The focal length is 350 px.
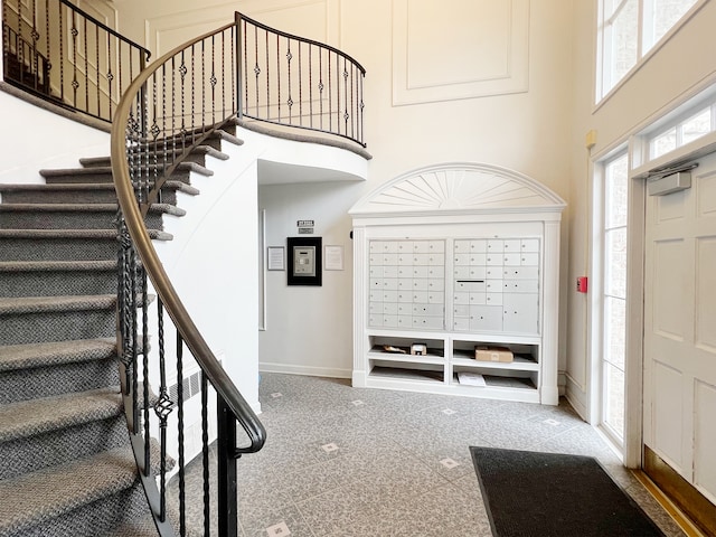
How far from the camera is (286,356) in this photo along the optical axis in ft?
14.4

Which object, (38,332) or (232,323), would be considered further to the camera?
(232,323)

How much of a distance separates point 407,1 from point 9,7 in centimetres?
487

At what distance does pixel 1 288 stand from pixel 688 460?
12.1ft

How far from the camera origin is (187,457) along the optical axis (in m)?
2.30

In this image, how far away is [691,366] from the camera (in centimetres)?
185

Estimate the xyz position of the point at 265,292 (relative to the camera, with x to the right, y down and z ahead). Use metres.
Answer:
(-1.18, 0.31, 4.46)

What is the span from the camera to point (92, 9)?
4914 mm

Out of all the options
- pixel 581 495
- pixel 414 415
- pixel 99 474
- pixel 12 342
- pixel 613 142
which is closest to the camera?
pixel 99 474

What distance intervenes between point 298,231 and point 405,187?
1484 mm

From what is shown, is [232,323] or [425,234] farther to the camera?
[425,234]

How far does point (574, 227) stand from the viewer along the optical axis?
11.2 ft

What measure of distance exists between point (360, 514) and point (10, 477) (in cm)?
152

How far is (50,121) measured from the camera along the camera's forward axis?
2.77 m

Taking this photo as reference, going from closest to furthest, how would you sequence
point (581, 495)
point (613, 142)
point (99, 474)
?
point (99, 474)
point (581, 495)
point (613, 142)

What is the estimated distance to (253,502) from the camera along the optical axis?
78.0 inches

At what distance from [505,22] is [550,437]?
4084 millimetres

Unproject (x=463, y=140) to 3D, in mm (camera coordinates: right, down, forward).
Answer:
(1183, -1433, 3895)

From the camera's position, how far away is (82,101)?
4902 mm

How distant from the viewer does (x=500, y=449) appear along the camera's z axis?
8.38 feet

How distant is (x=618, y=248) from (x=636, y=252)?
0.47 meters

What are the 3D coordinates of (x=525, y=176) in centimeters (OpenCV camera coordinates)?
(162, -89, 337)

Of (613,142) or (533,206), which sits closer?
(613,142)
